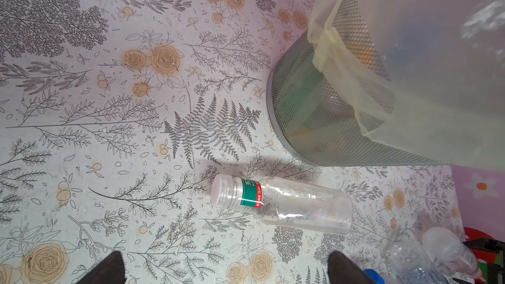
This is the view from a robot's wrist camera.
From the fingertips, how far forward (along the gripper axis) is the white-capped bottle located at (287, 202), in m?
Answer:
About 0.139 metres, forward only.
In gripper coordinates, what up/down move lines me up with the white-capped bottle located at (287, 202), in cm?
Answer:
Go 9.6 centimetres down.
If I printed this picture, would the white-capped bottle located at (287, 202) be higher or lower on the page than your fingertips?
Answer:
The white-capped bottle located at (287, 202) is higher in the picture.
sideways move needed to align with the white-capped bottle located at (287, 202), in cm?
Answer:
Roughly 7.3 centimetres right.
